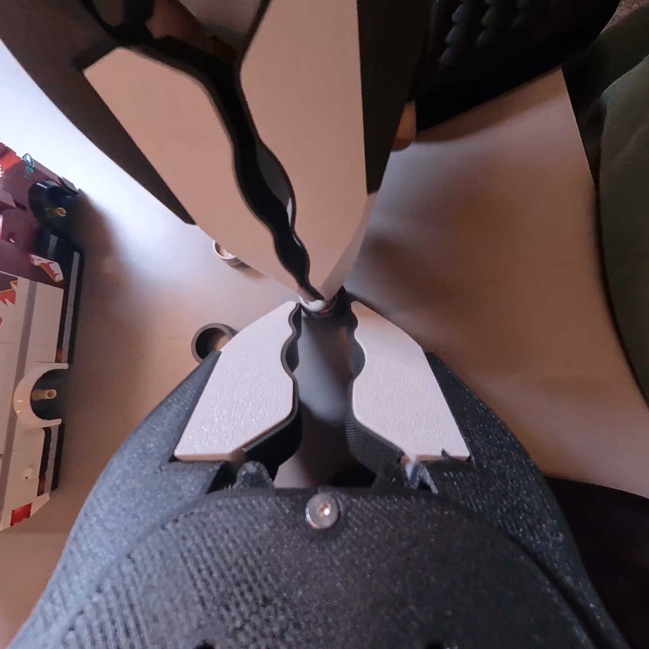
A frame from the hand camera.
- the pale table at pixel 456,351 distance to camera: 14 cm
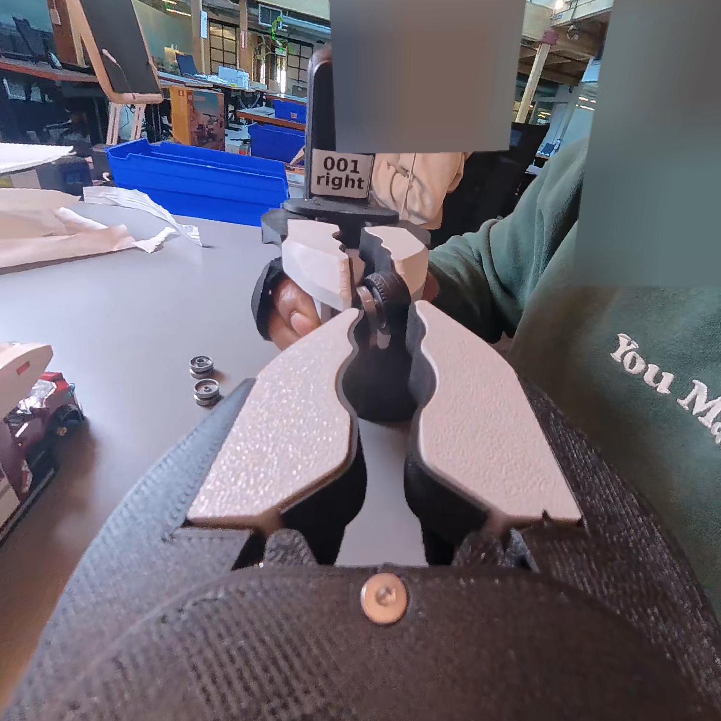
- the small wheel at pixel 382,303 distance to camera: 13 cm
